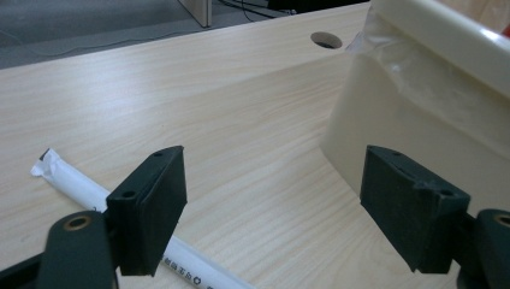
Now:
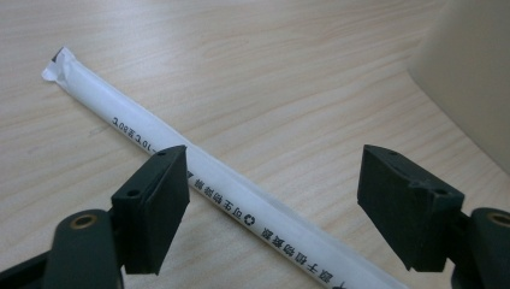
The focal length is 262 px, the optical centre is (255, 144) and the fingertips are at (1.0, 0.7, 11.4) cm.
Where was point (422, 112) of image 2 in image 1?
[328, 180]
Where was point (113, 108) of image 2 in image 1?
[91, 198]
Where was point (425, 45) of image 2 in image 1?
[330, 121]
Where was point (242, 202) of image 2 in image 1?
[191, 267]
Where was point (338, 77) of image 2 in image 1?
[268, 156]
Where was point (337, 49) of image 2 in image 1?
[268, 132]
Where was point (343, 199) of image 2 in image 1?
[267, 256]
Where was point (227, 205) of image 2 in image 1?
[181, 270]
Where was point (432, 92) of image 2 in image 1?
[336, 162]
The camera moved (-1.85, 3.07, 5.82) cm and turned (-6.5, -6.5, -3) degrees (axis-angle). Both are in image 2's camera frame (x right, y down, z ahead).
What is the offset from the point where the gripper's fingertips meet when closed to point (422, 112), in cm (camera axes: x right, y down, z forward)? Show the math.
Same point in image 1: (328, 180)
Lens distortion: small
With the camera's turn undone = (328, 180) rotated by (6.5, 6.5, 3) degrees = (359, 156)
Disparity in x = 359 - 422 = -63 px
Pixels from centre = 359 - 255 = 104 px
Depth = (focal length * move right - pixels from centre * move ahead) / disparity = (262 * (-1.85) - 104 * 5.82) / (-63) = (-484.7 - 605.28) / (-63) = -1089.98 / (-63) = 17.3 cm
Right of the camera ≈ 11.2 cm
Down from the camera ≈ -2.1 cm
Offset = (right, down, depth) - fingertips = (11.2, -2.1, 17.3) - (1.0, 0.7, 11.4) = (10.2, -2.8, 5.9) cm
If I closed now, would that point be between the fingertips? no
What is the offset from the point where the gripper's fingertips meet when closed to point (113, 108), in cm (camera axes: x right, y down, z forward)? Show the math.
Same point in image 1: (91, 198)
Lens distortion: small
With the camera's turn undone = (91, 198) rotated by (6.5, 6.5, 3) degrees = (130, 158)
Disparity in y = 158 - 108 = 50 px
Pixels from centre = 158 - 144 = 14 px
Depth = (focal length * move down - pixels from centre * move ahead) / disparity = (262 * 3.07 - 14 * 5.82) / 50 = (804.34 - 81.48) / 50 = 722.86 / 50 = 14.5 cm
Right of the camera = (x - centre x) * depth / focal length = (113 - 255) * 14.5 / 262 = -7.9 cm
Down from the camera = (y - centre y) * depth / focal length = (108 - 144) * 14.5 / 262 = -2.0 cm
Offset = (right, down, depth) - fingertips = (-7.9, -2.0, 14.5) - (1.0, 0.7, 11.4) = (-8.9, -2.7, 3.1) cm
If I closed now, would that point be between the fingertips? no
